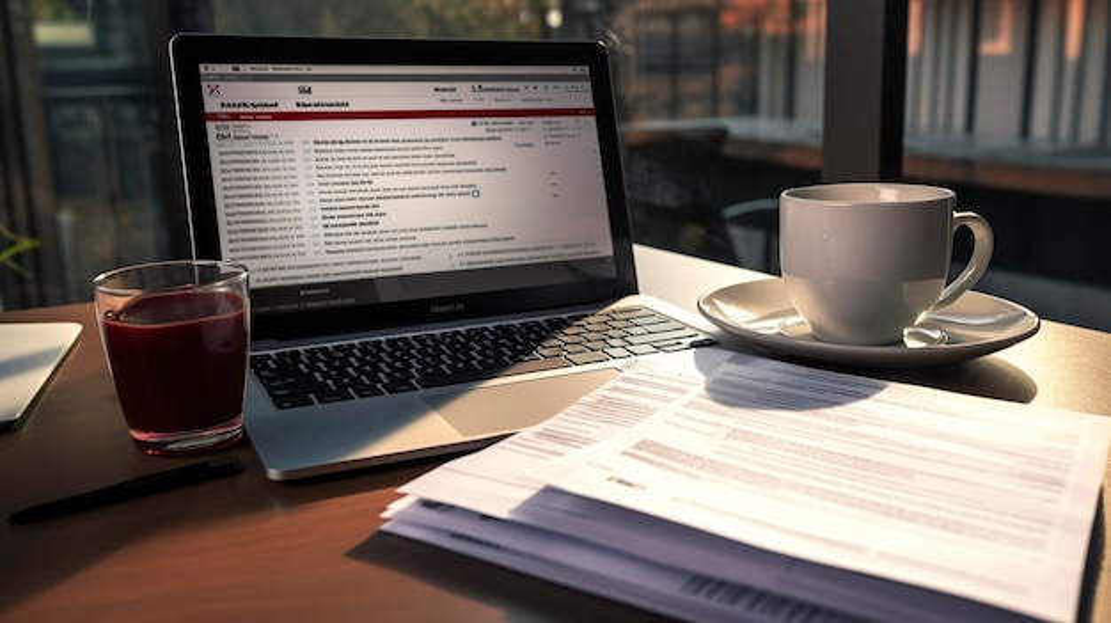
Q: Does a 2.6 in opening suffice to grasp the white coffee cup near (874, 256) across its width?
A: nope
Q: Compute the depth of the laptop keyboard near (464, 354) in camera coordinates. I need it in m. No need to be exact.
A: 0.87 m
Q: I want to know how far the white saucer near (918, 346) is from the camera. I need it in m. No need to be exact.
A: 0.83 m
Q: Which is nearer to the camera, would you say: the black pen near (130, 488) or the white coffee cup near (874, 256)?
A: the black pen
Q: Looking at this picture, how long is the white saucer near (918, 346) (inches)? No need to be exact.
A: 7 in
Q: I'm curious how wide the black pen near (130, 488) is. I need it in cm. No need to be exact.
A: 1 cm
